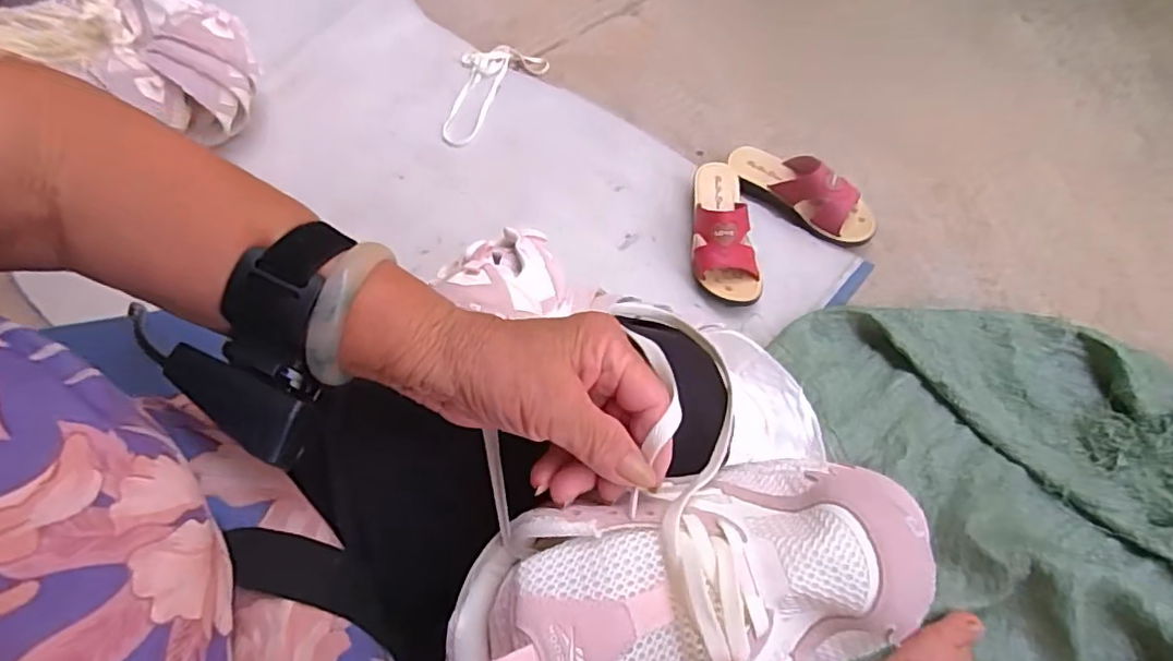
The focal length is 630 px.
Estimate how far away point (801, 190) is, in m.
0.86
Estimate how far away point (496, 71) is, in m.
1.07
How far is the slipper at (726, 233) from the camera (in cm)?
86.8
